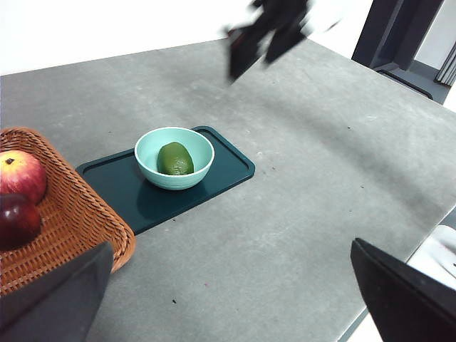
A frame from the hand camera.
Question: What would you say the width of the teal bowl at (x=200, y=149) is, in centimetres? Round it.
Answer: 12

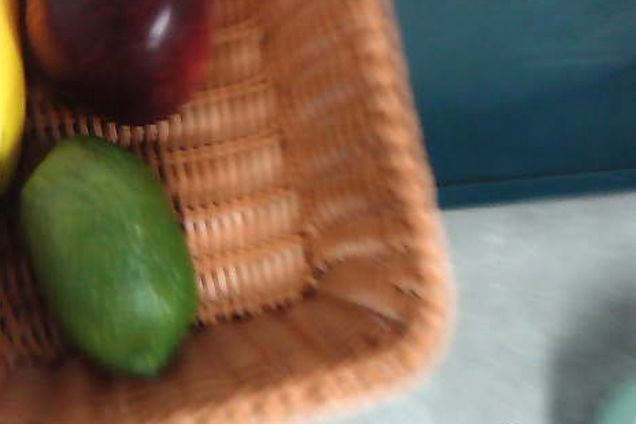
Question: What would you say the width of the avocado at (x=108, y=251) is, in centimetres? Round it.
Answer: 5

